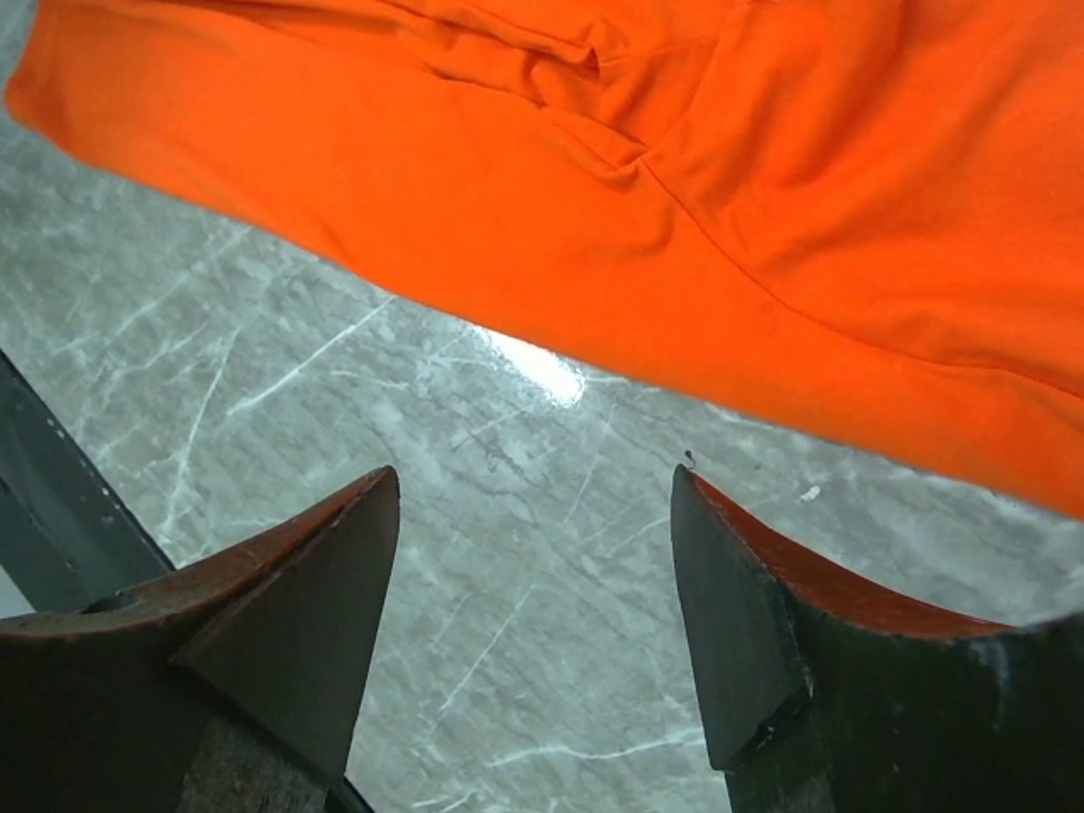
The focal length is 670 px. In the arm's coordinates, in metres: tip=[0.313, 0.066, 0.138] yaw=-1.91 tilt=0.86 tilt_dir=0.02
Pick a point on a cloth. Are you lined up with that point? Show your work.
Cloth: pixel (800, 212)
Spot straight below the gripper: (667, 422)
Offset right in the picture ≈ 0.049 m
Offset up in the picture ≈ 0.075 m
Picture right, in the arm's axes = (cos(yaw), sin(yaw)) = (cos(-1.91), sin(-1.91)) = (-0.333, -0.943)
Picture up, in the arm's axes = (-sin(yaw), cos(yaw)) = (0.943, -0.333)
Move = offset right × picture right + offset up × picture up = 0.049 × (-0.333, -0.943) + 0.075 × (0.943, -0.333) = (0.054, -0.071) m
Goal = tip + move = (0.313, 0.066) + (0.054, -0.071) = (0.367, -0.005) m
Distance to move = √(0.054² + (-0.071)²) = 0.089 m
Lined up (within 0.02 m)? 0.089 ≥ 0.02, so no
